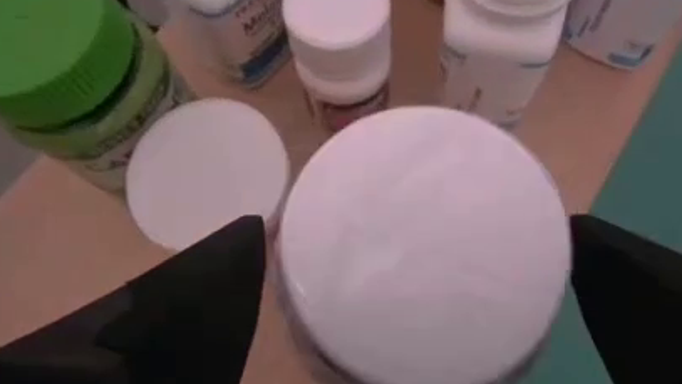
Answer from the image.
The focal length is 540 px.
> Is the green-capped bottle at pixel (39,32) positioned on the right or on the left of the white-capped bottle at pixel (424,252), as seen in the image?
left
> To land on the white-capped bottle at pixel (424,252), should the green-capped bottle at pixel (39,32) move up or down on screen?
down
